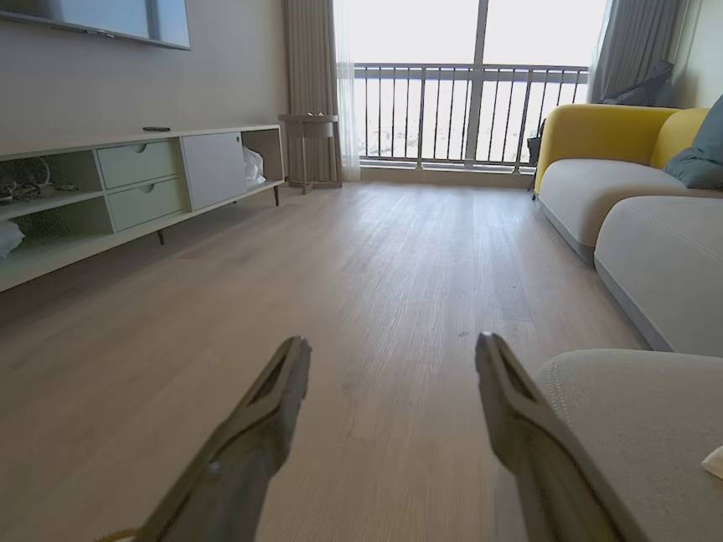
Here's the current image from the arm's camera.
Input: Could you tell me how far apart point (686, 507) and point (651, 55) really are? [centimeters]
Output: 355.4 centimeters
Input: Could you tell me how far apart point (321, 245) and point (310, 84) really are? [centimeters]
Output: 191.2 centimeters
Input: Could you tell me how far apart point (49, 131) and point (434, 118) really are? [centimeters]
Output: 272.2 centimeters
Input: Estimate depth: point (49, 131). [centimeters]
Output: 160.9 centimeters
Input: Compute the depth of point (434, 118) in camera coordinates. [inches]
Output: 138.8 inches
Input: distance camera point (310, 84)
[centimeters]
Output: 333.9 centimeters
